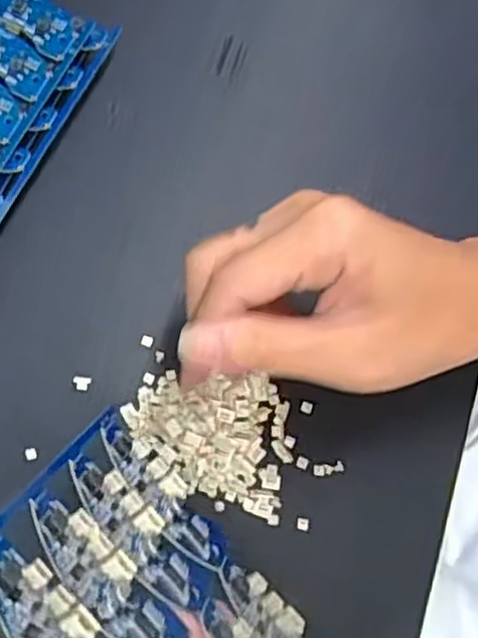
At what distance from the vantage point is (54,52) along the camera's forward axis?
34.8 cm

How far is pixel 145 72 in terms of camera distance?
389mm

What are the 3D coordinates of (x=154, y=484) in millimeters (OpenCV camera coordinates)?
(-32, 61, 262)

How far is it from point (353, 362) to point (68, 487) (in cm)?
10.6

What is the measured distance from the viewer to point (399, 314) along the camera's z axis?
258 mm

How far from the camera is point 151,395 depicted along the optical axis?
0.330 m

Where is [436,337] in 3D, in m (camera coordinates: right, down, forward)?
(0.066, 0.007, 0.266)

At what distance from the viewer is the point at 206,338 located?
25.2 cm

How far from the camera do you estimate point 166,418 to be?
0.326m

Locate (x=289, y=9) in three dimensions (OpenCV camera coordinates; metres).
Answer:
(0.025, -0.172, 0.409)

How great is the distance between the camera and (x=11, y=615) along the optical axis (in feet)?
0.590

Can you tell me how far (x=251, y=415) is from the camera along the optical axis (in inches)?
13.10

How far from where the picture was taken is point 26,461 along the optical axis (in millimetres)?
314
